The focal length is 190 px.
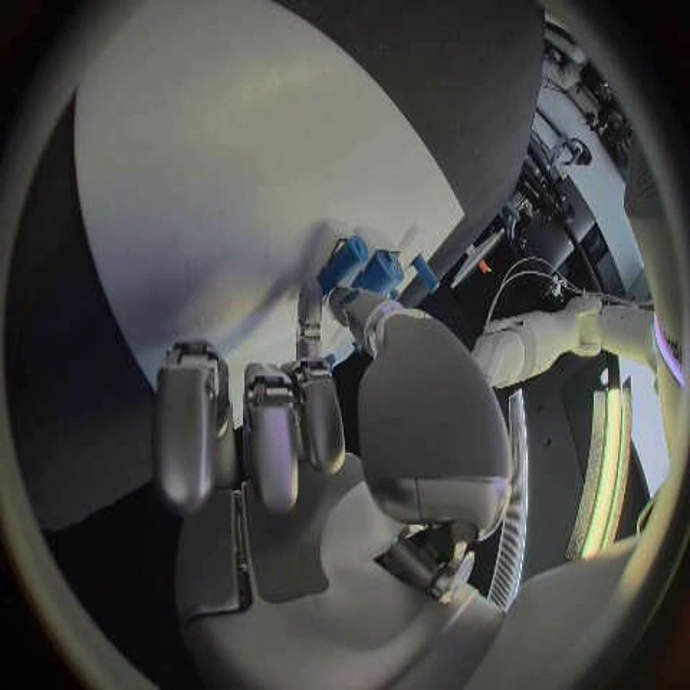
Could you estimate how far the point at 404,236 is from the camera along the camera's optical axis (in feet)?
0.580

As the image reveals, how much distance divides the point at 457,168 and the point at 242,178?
0.641ft

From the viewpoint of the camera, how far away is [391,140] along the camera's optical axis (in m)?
0.081

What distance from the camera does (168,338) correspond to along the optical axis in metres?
0.082

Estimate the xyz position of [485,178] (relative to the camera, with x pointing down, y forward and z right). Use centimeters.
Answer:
(-19.6, 20.0, 21.4)

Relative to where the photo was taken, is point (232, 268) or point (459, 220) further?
point (459, 220)

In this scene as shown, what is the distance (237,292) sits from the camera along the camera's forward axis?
99 mm

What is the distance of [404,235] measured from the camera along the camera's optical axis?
0.175 meters

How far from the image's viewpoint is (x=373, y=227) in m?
0.135

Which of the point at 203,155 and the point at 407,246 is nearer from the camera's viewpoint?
the point at 203,155

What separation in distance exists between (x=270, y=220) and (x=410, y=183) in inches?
4.09

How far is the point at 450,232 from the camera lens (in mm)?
273

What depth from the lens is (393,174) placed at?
0.103 metres

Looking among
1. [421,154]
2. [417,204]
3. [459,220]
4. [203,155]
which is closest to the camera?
[203,155]

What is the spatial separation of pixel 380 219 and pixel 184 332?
0.471 feet

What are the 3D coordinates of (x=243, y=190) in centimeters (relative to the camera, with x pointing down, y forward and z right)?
(-4.8, 6.1, -3.8)

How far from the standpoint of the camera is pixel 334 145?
0.069 meters

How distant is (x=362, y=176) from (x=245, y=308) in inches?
3.71

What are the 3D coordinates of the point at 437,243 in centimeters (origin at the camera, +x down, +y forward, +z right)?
(-12.7, 27.0, 15.4)

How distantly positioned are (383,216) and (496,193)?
0.382 metres

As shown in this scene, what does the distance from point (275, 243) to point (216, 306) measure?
4.4 cm

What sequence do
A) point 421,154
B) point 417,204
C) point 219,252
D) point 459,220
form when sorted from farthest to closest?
point 459,220 → point 417,204 → point 421,154 → point 219,252

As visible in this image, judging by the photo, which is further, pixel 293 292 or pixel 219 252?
pixel 293 292
